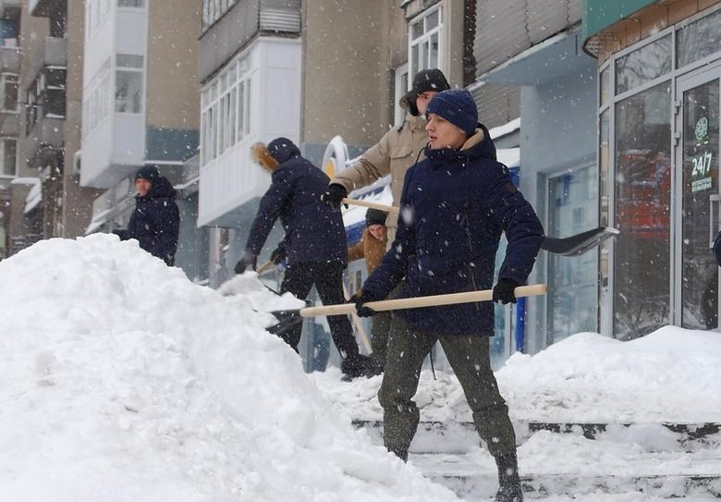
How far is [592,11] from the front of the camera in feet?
59.3

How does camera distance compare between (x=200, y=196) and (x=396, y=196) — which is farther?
(x=200, y=196)

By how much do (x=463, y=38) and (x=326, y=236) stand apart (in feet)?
45.7

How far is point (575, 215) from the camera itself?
22209 millimetres

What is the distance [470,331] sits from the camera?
7.87 meters

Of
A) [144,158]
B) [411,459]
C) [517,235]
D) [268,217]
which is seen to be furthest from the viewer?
[144,158]

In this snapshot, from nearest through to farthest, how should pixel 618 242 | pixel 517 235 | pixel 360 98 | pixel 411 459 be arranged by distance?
pixel 517 235 → pixel 411 459 → pixel 618 242 → pixel 360 98

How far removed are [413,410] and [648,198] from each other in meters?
9.82

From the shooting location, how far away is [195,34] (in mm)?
49267

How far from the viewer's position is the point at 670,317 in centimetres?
1658

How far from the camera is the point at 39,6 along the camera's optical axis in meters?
71.1

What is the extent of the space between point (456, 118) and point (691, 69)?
353 inches

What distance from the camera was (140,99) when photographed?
48.6m

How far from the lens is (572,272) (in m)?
22.2

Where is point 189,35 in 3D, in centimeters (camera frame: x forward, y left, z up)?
(4907, 406, 512)

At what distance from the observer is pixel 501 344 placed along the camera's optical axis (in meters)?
23.7

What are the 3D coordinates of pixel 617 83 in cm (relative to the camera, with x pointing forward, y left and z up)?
(1870, -233, 152)

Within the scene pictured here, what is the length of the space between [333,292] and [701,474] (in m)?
4.71

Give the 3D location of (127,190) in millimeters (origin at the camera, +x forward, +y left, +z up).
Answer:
(52532, 5941, 1529)

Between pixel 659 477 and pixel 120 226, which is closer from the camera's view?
pixel 659 477

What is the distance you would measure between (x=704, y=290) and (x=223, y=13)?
20.8 meters

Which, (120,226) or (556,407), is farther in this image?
(120,226)

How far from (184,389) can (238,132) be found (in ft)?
93.0
